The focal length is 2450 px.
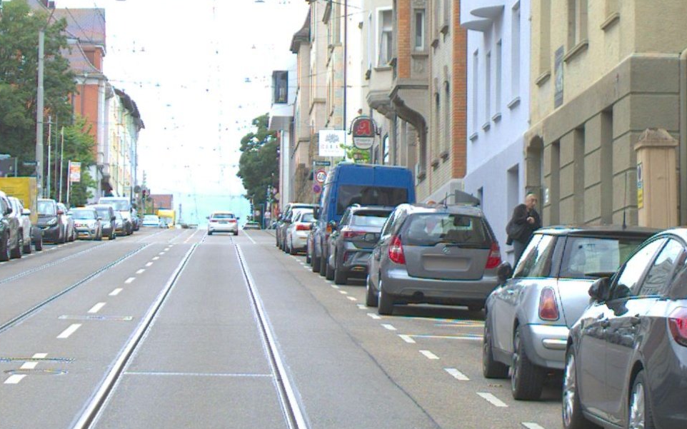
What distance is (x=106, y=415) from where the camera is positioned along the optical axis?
17346mm

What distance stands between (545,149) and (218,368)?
24.0 m

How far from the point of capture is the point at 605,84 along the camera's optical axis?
3898cm

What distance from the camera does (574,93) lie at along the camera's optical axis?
42844 mm

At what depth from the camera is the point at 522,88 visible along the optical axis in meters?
51.3

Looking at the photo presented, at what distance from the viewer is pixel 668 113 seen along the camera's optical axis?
34272 millimetres

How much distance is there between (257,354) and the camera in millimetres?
24594

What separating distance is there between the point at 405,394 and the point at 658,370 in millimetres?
6281

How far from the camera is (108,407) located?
59.8ft

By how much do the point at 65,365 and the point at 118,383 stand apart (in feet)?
6.17

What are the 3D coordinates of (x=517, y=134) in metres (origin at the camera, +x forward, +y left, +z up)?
(51.18, -3.62, 1.66)

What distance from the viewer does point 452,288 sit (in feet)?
112

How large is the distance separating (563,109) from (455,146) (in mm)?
21712

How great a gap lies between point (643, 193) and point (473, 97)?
85.4 feet

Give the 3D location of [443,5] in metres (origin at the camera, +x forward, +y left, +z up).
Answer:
(67.97, -2.77, 5.75)

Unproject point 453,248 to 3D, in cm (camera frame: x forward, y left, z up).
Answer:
(3419, -153, -48)

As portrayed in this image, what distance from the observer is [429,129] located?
74.8m
